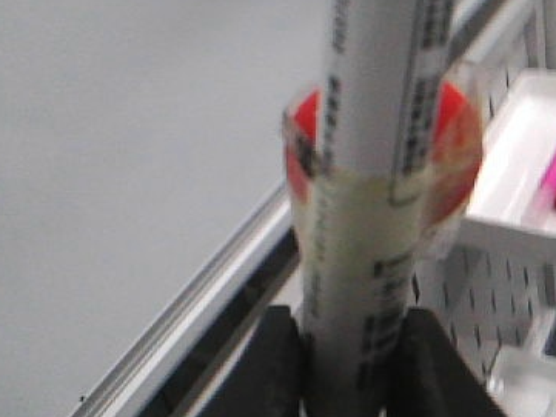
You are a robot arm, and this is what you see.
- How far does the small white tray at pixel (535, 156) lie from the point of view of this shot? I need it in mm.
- about 534 mm
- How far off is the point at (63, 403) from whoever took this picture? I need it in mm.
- about 238 mm
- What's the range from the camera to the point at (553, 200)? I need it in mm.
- about 490 mm
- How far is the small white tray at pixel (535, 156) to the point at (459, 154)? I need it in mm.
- about 457 mm
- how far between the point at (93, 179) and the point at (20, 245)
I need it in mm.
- about 29 mm
